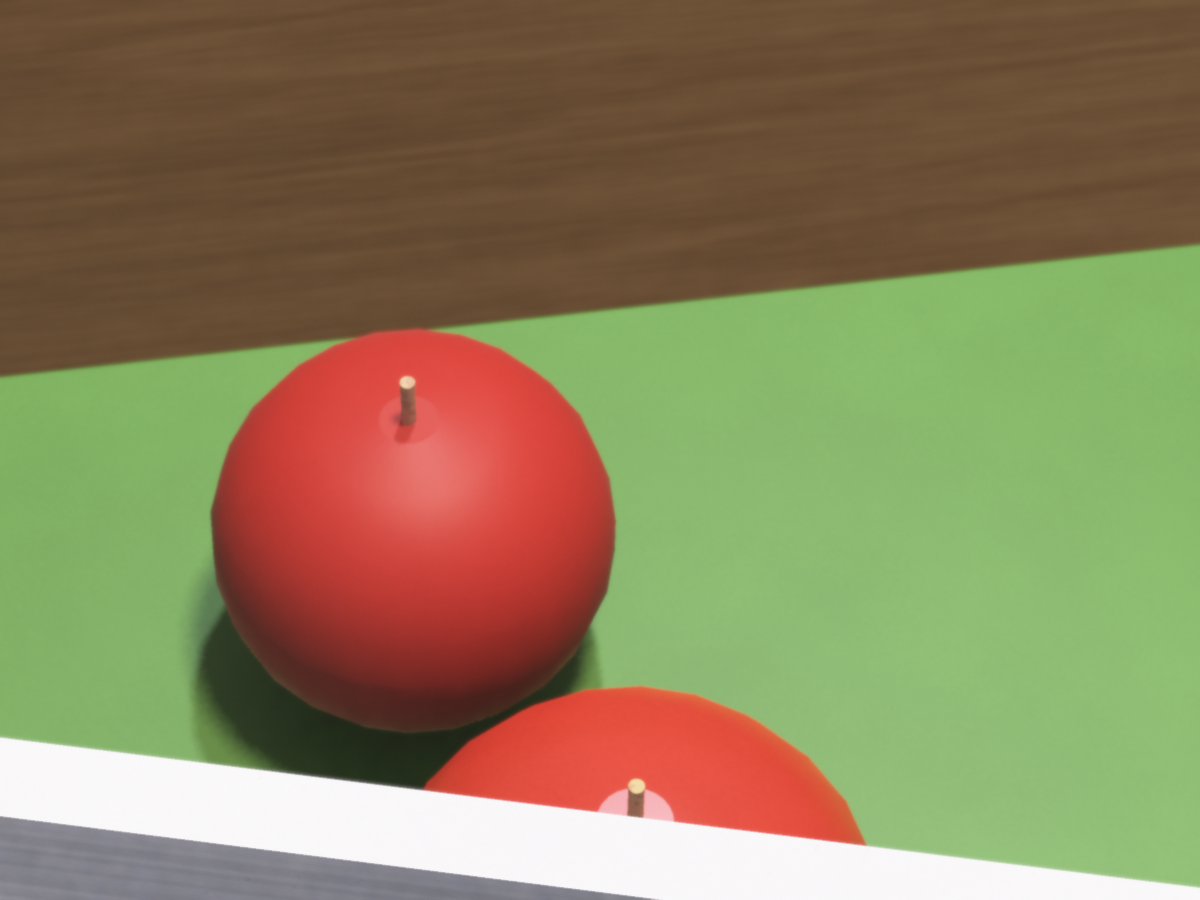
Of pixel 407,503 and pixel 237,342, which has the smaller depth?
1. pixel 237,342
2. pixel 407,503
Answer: 2.
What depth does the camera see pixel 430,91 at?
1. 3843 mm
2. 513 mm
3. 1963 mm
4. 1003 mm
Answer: 4.
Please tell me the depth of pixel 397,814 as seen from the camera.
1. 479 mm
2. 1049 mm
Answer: 1.
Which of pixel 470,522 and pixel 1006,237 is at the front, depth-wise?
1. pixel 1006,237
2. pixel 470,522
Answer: 2.
